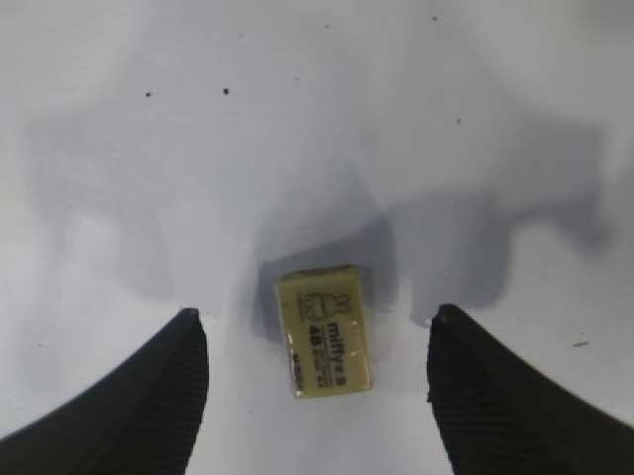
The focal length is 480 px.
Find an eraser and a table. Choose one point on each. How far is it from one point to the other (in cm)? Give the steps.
Eraser: pixel (326, 330), depth ≈ 12.4 cm
Table: pixel (317, 119), depth ≈ 12.7 cm
Offset in the image plane ≈ 5.4 cm
Depth offset = 12.7 − 12.4 = 0.3 cm
Straight-line distance = √(offset in the image plane² + depth offset²) = √(5.4² + 0.3²) = 5.4 cm
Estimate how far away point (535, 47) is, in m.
0.121
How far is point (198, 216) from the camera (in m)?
0.133
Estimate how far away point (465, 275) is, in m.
0.132
